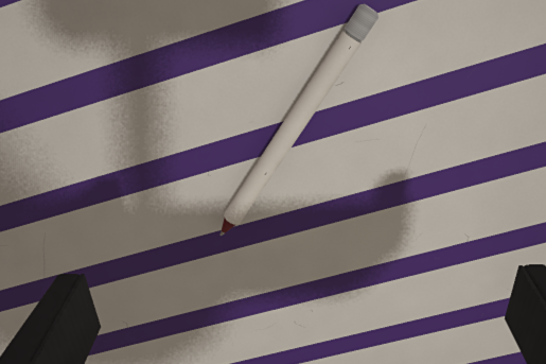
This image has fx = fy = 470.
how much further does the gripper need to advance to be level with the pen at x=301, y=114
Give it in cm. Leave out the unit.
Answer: 6.7
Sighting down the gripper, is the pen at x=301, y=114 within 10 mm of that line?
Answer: no
